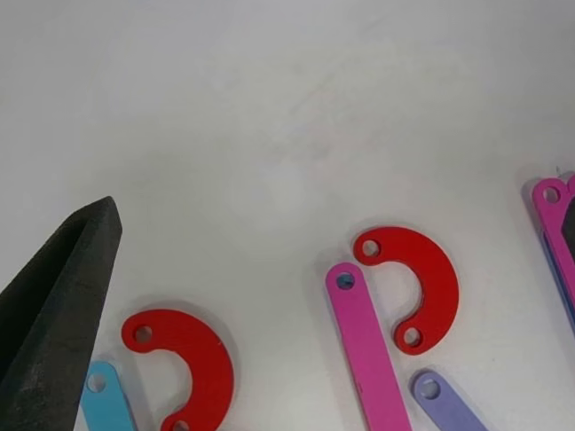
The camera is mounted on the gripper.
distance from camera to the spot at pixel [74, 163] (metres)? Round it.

Around 0.31 m.

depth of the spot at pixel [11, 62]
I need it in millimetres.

I'd say 326 mm.

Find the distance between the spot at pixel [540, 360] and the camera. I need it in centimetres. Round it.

Close to 29 cm.

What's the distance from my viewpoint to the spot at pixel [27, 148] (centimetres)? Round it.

Approximately 31 cm.

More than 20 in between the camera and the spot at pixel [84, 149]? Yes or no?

no

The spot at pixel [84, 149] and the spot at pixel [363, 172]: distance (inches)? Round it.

6 in

